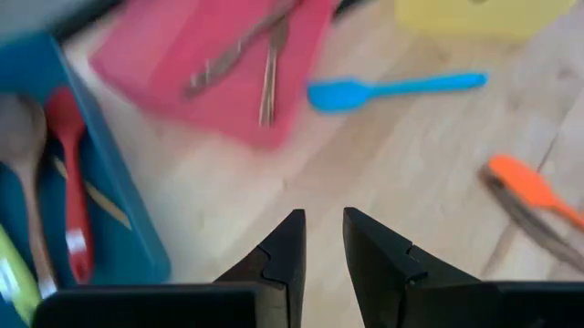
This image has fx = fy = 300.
A gripper heading camera-right to come level with the handle located at (457, 82) halts here. Which error is this, overshot or stopped short?
Answer:
stopped short
If the handle located at (457, 82) and the blue spatula located at (338, 96) were swept rightward together in the camera's view, which of the blue spatula located at (338, 96) or the handle located at (457, 82) would be at the back, liable to be bumped from behind?
Answer:
the blue spatula
